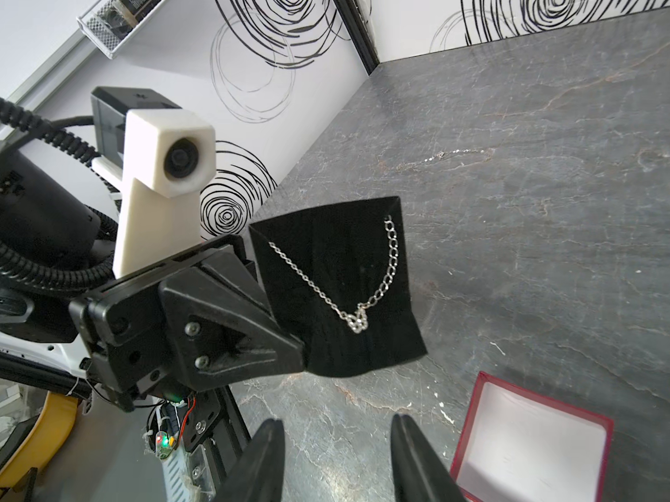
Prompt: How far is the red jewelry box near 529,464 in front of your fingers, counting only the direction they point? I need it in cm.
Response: Approximately 7.1 centimetres.

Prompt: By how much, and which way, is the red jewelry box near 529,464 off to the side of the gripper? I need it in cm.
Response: Right 14.0 centimetres.

